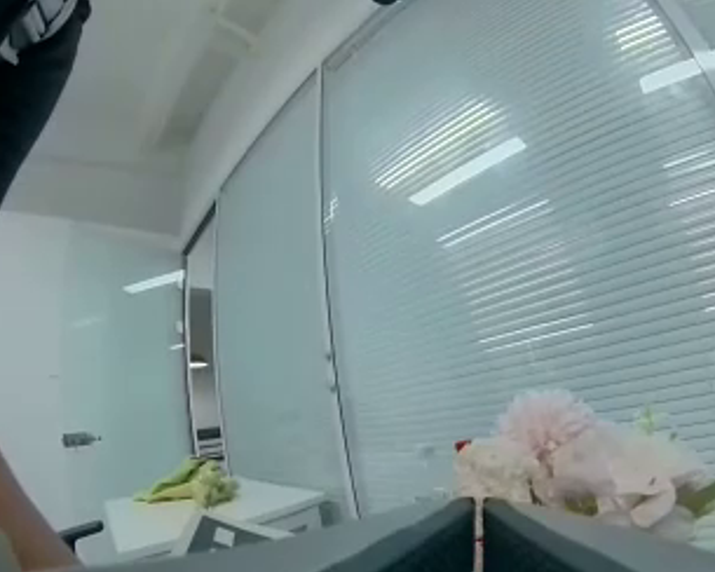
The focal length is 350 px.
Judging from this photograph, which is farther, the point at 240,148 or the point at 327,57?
the point at 240,148

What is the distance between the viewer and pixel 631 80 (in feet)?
1.670

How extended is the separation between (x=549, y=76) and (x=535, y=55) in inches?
3.42

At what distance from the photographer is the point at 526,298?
651 millimetres

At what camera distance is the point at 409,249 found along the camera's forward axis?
3.083ft

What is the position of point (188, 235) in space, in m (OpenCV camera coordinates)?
(-1.349, -0.406, 2.886)

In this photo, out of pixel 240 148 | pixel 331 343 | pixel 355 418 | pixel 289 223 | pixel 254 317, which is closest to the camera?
pixel 355 418

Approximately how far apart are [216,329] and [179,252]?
1.360 metres

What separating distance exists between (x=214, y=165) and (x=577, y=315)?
262.3cm

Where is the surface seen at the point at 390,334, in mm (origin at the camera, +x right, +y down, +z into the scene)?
(85, 129, 954)

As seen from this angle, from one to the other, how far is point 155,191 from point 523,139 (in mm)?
3364

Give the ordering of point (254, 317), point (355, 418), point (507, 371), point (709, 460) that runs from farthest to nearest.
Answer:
point (254, 317) > point (355, 418) > point (507, 371) > point (709, 460)

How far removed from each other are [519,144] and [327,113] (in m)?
0.932

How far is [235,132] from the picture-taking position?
7.535ft

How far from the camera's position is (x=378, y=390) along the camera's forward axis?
968 mm

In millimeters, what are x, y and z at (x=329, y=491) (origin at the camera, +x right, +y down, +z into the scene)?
(-127, 680, 1107)

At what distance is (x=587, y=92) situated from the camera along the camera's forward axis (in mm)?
588

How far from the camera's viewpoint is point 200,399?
8.928 feet

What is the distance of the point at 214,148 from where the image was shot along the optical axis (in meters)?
2.659

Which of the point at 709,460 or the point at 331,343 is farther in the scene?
the point at 331,343

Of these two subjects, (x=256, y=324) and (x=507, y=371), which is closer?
(x=507, y=371)

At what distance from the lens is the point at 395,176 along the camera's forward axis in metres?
1.026

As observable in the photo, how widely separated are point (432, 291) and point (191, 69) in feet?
9.582
